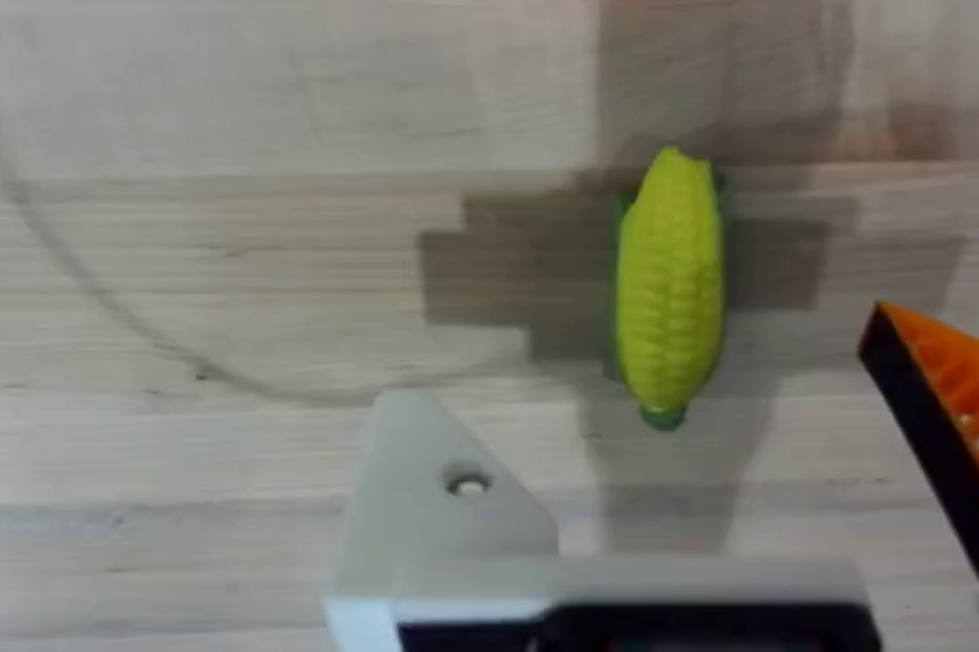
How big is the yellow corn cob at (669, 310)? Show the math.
Actual span ≈ 9.2 cm
Edge pixels: (665, 430), (676, 148)
Span in the image = √((676 - 665)² + (430 - 148)²) = 282 px
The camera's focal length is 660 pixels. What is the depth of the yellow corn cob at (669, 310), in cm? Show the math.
Depth = focal length · actual span / span in the image = 660 · 9.2 / 282 = 21.5 cm
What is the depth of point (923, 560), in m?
0.28
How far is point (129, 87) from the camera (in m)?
0.19
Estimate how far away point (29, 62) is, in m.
0.19
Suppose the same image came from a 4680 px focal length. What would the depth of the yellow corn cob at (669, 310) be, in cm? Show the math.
Depth = focal length · actual span / span in the image = 4680 · 9.2 / 282 = 152.7 cm
